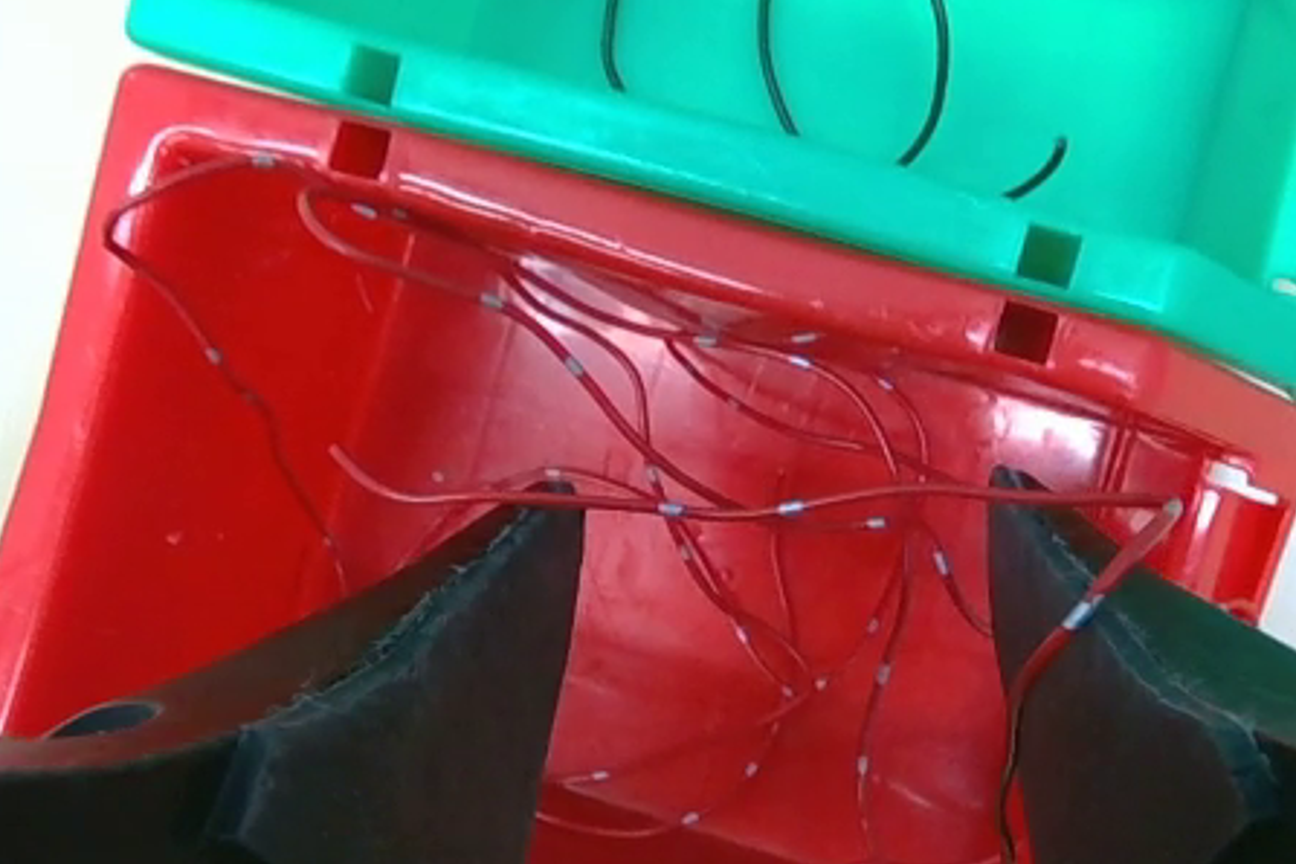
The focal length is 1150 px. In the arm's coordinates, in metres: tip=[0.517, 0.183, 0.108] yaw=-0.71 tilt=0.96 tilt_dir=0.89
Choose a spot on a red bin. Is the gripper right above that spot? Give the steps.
Red bin: pixel (71, 494)
Spot straight below the gripper: (812, 487)
Gap right in the picture ~ -0.093 m
Gap up in the picture ~ 0.002 m
Picture right, in the arm's axes = (cos(yaw), sin(yaw)) = (cos(-0.71), sin(-0.71)) = (0.758, -0.652)
Picture up, in the arm's axes = (-sin(yaw), cos(yaw)) = (0.652, 0.758)
Move = gap right * picture right + gap up * picture up = -0.093 * (0.758, -0.652) + 0.002 * (0.652, 0.758) = (-0.069, 0.062) m
New position = tip + move = (0.517, 0.183) + (-0.069, 0.062) = (0.448, 0.245) m
Distance to move = sqrt((-0.069)**2 + 0.062**2) = 0.093 m
Lined up (within 0.02 m)? 0.093 >= 0.02, so no
